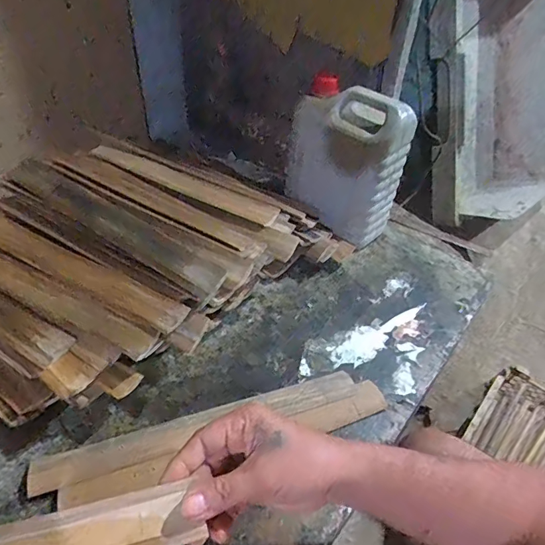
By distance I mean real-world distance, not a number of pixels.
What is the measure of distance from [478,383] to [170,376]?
0.78 m

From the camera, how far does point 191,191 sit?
63.0 cm

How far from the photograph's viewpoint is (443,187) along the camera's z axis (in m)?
1.09

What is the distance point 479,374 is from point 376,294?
53.4cm

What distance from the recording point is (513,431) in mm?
906

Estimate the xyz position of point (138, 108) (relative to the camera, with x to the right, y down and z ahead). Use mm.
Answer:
(-276, -339, 916)

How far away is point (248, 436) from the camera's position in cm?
33.8

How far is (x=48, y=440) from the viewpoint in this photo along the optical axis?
1.548 ft

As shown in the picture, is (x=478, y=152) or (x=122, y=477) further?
(x=478, y=152)

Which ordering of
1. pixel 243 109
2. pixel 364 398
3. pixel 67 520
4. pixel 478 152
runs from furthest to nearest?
pixel 478 152, pixel 243 109, pixel 364 398, pixel 67 520

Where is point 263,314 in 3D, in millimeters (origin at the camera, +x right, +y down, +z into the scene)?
(-13, 59, 625)

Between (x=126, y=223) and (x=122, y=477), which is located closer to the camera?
(x=122, y=477)

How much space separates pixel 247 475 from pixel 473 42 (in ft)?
3.99

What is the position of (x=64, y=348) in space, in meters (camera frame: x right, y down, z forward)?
(-0.223, 0.081, 0.476)

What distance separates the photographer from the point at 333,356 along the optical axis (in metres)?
0.58

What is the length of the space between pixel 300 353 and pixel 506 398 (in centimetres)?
61.4

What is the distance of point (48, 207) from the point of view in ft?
1.95

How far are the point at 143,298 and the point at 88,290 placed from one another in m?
0.07

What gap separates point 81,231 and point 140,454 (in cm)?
28.4

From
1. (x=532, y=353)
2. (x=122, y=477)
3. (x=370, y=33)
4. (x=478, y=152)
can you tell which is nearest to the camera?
(x=122, y=477)

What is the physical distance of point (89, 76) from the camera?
81.1 cm

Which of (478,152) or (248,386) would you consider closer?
(248,386)

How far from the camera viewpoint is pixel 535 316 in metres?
1.13
